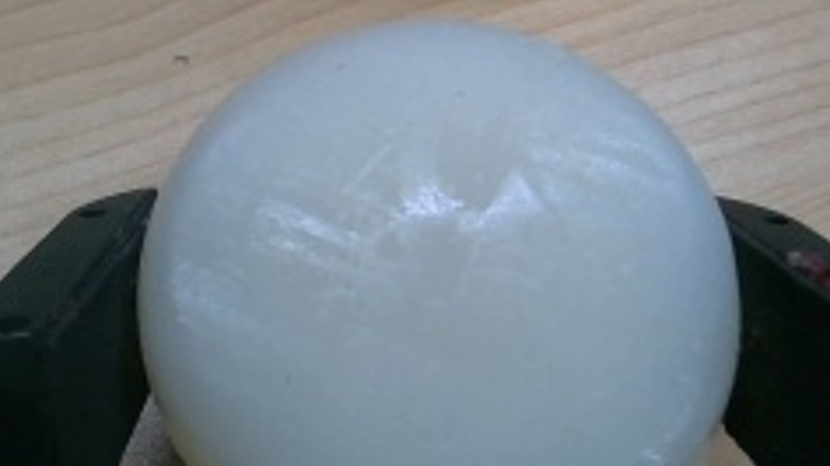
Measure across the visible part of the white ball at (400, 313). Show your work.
Real size ≈ 6.2 cm
Opposite edges: (141, 313), (737, 313)
Apparent size = 737 - 141 = 596 px
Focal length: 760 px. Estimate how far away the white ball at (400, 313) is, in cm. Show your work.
Depth = focal length × real size / apparent size = 760 × 6.2 / 596 = 7.9 cm
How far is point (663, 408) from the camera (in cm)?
7.3
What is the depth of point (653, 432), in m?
0.07
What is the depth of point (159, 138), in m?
0.14
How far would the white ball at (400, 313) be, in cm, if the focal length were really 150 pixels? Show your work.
Depth = focal length × real size / apparent size = 150 × 6.2 / 596 = 1.6 cm
